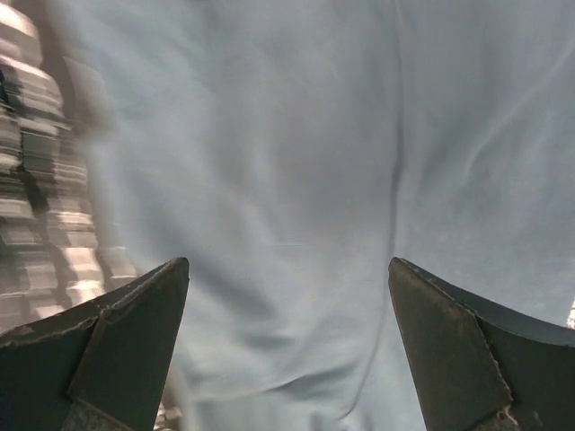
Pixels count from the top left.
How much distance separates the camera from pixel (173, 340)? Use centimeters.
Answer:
13.1 centimeters.
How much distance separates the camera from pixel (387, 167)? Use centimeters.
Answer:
17.1 centimeters.
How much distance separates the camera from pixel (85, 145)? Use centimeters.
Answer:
22.5 centimeters.
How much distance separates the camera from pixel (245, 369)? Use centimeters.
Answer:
24.3 centimeters.
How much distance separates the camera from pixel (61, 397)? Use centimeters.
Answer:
6.8 centimeters.
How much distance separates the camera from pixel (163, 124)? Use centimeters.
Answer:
20.2 centimeters.
